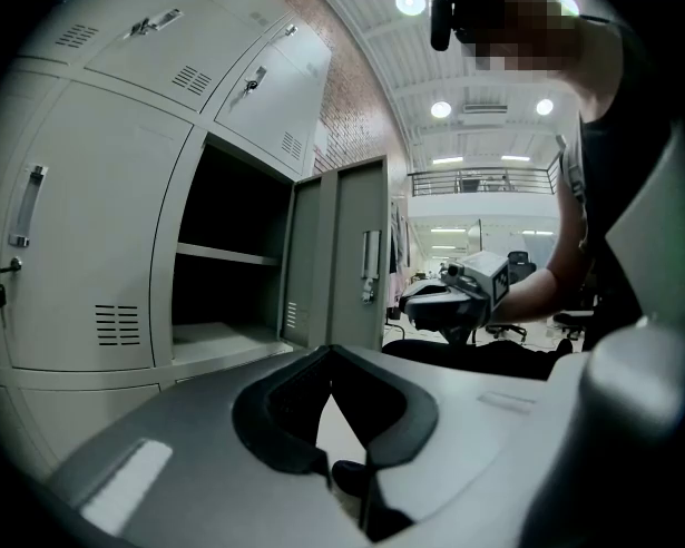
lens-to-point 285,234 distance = 430 mm.
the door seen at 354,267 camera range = 333 mm.
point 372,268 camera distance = 305 mm.
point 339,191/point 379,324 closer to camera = Point 379,324.
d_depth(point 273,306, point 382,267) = 191 mm.
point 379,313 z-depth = 299 mm.
